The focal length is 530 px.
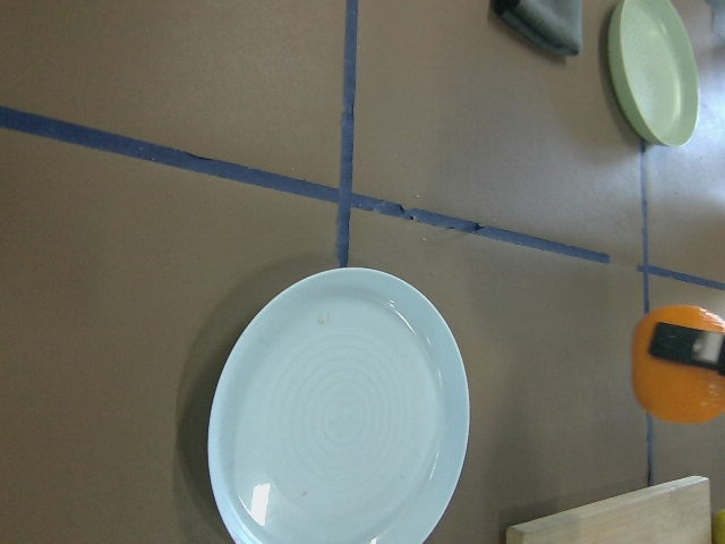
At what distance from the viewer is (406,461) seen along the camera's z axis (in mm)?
355

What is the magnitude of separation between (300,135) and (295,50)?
5.5cm

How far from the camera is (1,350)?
23.2 cm

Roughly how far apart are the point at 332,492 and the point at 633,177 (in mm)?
477

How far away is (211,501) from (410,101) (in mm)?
296

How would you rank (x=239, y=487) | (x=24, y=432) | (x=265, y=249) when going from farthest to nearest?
(x=265, y=249) → (x=239, y=487) → (x=24, y=432)

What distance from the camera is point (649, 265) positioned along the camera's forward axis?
587mm

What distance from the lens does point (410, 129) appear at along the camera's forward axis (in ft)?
1.27

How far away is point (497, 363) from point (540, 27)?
303 mm

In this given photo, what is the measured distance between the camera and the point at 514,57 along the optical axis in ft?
1.54

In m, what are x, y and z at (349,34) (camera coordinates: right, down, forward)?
(-0.009, -0.165, 0.361)

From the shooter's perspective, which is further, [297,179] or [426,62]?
[426,62]

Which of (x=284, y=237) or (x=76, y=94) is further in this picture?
(x=284, y=237)

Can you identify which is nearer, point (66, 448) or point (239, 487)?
point (66, 448)

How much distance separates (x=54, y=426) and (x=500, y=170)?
365mm

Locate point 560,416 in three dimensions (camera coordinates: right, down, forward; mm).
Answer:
(175, 125, 467)

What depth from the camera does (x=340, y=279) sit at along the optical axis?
32.3 cm

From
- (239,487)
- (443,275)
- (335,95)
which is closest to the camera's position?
(239,487)

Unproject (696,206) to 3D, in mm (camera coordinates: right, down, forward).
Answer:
(426, -87, 672)

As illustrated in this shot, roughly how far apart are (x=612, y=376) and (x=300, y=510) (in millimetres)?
358

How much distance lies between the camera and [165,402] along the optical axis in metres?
0.27

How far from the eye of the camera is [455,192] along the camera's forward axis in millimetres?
411

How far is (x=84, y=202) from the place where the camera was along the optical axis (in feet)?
0.84
